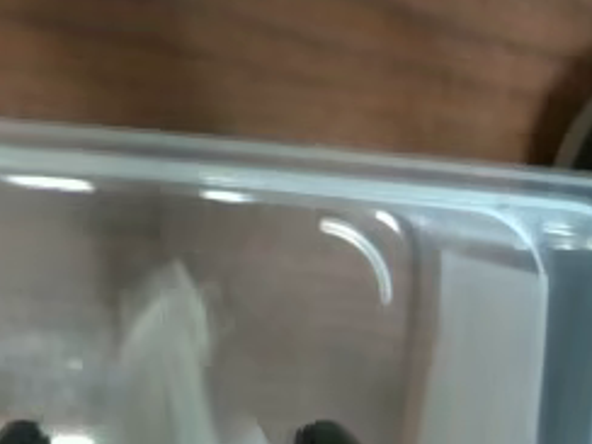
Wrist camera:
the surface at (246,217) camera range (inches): 9.2
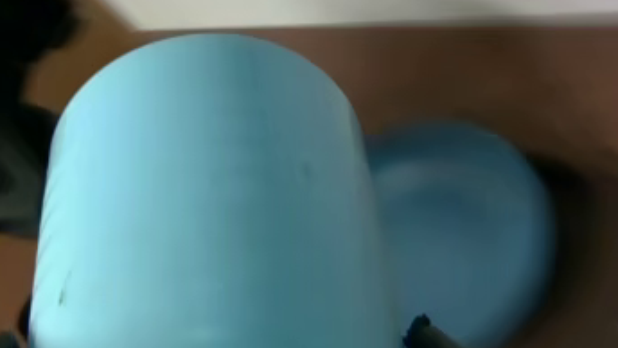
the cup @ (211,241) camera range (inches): 3.2
